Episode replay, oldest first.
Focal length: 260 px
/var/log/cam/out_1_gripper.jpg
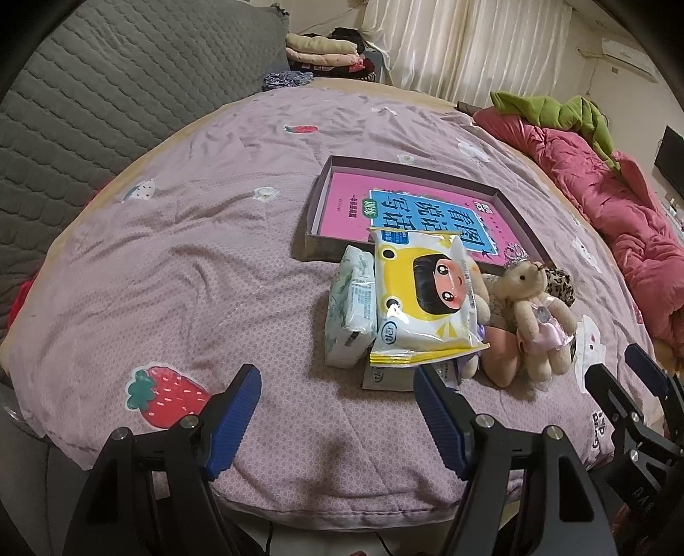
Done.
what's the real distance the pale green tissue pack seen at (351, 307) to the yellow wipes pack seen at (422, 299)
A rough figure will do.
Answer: 5 centimetres.
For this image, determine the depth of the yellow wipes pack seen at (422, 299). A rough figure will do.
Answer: 17 centimetres.
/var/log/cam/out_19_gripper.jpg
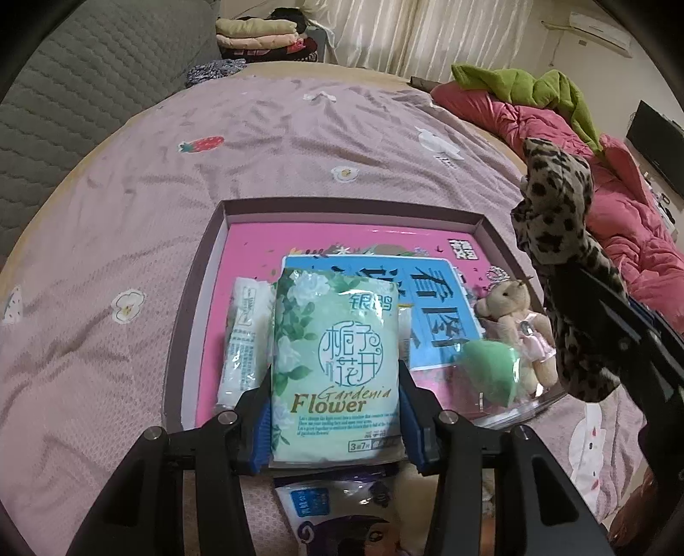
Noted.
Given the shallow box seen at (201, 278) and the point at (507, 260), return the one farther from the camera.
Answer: The point at (507, 260).
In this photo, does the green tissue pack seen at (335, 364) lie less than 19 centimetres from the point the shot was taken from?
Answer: Yes.
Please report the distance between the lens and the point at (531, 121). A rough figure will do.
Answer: 55 centimetres.
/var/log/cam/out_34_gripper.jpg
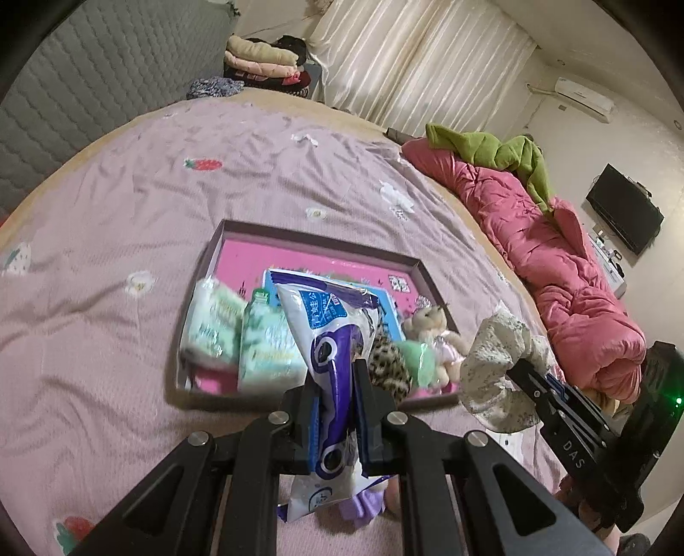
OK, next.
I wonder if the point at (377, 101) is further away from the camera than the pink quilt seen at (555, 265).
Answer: Yes.
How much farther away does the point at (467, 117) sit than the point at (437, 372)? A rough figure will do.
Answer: 200 centimetres.
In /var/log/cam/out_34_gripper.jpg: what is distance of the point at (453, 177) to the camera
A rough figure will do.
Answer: 91 centimetres.
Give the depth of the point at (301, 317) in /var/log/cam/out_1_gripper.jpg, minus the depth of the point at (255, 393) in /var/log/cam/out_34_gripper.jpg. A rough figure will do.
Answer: 4 centimetres.
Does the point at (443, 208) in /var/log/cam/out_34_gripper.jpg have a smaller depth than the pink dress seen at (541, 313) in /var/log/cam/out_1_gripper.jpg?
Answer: No.
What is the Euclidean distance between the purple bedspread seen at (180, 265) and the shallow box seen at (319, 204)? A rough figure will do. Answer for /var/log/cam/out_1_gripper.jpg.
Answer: 17 centimetres.
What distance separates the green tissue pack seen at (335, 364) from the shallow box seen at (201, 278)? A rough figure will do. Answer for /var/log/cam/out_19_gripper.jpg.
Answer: 15 centimetres.
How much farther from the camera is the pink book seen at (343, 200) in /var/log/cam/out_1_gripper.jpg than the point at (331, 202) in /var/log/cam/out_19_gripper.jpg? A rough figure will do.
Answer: 8 centimetres.
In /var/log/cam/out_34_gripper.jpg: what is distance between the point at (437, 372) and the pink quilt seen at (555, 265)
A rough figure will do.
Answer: 68 centimetres.
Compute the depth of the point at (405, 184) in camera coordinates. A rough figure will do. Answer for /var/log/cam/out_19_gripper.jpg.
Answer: 32 centimetres.
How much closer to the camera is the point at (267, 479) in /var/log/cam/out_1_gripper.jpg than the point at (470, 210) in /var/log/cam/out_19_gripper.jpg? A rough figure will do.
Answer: 18 centimetres.
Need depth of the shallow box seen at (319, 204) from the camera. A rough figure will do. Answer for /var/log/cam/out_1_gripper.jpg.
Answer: 30 centimetres.
